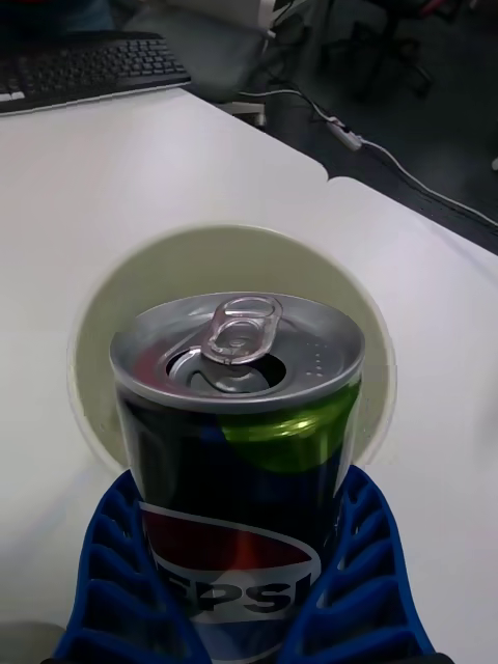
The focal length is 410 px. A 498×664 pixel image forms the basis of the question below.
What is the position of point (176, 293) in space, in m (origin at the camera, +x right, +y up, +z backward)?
(-0.058, 0.034, -0.337)

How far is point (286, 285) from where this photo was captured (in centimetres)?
33.6

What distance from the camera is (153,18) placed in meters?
1.591

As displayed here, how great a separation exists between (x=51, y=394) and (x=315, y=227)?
436mm

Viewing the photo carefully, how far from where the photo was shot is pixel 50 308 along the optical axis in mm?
508

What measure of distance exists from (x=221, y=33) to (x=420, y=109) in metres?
1.304

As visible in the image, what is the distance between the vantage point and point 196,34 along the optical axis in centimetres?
156.6

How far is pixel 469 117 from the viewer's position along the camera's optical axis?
7.580 ft

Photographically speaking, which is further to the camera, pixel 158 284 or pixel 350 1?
pixel 350 1

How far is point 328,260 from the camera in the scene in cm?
30.1

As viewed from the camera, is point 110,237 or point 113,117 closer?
point 110,237

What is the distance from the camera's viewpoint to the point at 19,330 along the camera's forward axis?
48.9cm

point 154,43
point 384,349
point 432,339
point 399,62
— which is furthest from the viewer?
point 399,62

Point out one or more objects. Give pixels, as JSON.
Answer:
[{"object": "can", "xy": [239, 455]}]

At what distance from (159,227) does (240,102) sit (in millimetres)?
1851

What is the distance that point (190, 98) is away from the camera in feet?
2.458

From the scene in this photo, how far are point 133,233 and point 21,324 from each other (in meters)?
0.193

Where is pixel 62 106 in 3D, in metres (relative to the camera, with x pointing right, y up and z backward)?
(-0.314, 0.388, -0.687)
